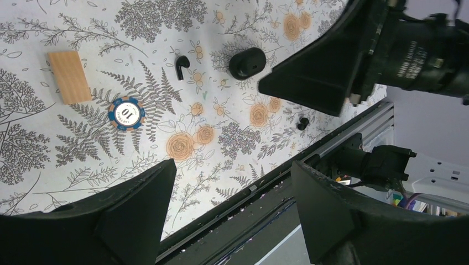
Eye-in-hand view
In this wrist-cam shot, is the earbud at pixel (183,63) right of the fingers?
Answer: no
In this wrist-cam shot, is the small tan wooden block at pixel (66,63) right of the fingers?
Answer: no
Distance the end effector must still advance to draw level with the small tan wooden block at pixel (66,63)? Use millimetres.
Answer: 119 millimetres
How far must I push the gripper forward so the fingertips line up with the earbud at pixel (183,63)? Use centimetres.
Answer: 18.6 centimetres
